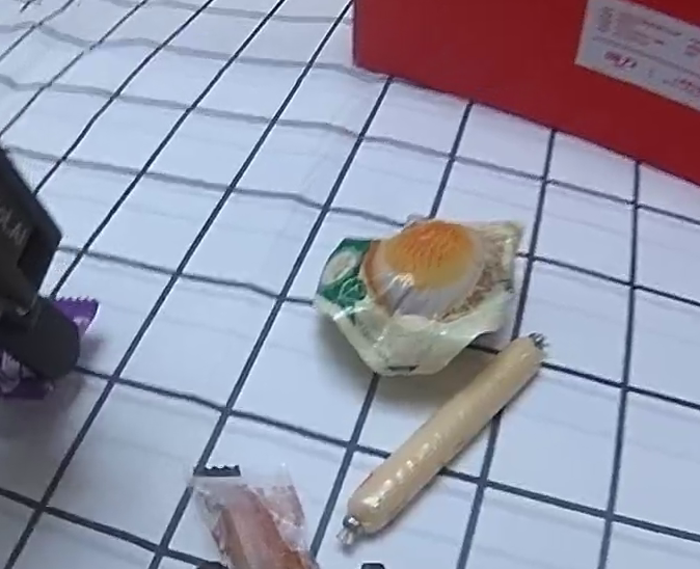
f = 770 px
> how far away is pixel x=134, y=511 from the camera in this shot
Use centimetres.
19.6
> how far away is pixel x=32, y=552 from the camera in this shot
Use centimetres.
18.6
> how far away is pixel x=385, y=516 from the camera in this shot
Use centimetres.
19.3
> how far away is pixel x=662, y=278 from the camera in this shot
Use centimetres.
26.7
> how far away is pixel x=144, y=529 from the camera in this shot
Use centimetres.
19.3
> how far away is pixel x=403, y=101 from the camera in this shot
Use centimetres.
33.4
